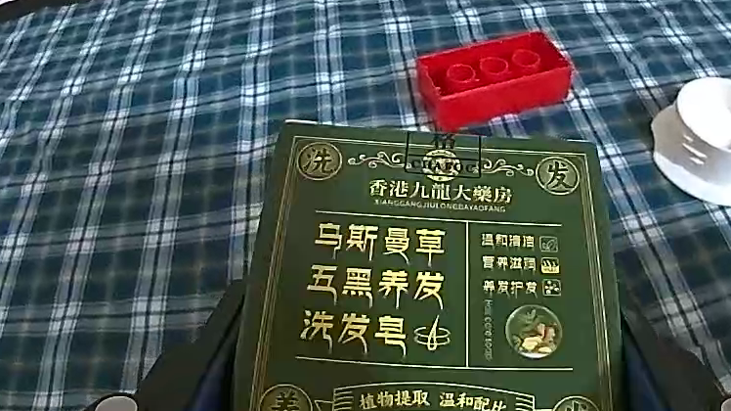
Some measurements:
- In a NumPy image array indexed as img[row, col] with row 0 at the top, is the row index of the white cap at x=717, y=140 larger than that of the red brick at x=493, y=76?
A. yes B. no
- A. yes
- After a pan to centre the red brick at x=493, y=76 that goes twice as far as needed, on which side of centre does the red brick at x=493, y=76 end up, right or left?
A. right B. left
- B. left
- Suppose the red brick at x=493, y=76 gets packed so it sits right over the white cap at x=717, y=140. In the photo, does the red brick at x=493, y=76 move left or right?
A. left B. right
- B. right
